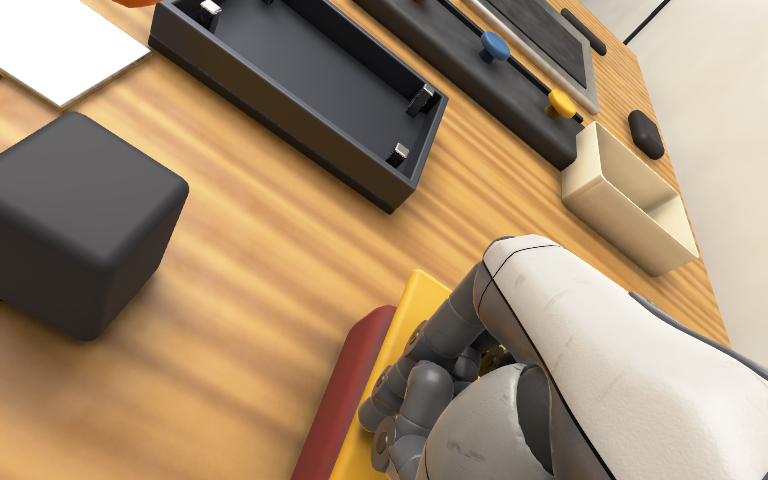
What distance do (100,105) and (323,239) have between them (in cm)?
16.2

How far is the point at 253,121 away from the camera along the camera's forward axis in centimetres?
34.1

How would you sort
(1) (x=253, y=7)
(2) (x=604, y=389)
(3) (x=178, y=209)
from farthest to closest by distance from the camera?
(1) (x=253, y=7)
(3) (x=178, y=209)
(2) (x=604, y=389)

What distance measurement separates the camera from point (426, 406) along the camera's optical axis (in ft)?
0.46

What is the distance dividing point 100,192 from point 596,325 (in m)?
0.17

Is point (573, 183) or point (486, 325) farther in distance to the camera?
point (573, 183)

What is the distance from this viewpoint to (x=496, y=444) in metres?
0.09

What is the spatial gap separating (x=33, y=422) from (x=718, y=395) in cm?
23.5

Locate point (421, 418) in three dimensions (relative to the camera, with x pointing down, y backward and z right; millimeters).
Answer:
(57, -141, 12)

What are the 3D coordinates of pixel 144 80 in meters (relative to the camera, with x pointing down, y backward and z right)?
(-0.109, -0.304, -0.164)

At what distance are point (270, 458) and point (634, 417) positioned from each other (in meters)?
0.20

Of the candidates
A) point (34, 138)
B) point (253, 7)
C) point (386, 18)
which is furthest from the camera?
point (386, 18)

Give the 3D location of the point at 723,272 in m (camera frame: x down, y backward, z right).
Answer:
(0.057, -0.780, 0.596)

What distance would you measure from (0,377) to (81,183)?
9.5cm

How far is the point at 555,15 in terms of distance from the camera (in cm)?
97.4

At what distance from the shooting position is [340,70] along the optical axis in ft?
1.39

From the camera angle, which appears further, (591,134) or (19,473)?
(591,134)

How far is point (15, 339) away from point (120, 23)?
9.25 inches

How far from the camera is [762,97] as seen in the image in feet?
3.07

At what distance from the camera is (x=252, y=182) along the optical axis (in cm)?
31.0

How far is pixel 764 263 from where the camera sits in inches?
28.68

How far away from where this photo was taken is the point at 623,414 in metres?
0.07

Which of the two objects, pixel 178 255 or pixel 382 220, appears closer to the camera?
pixel 178 255
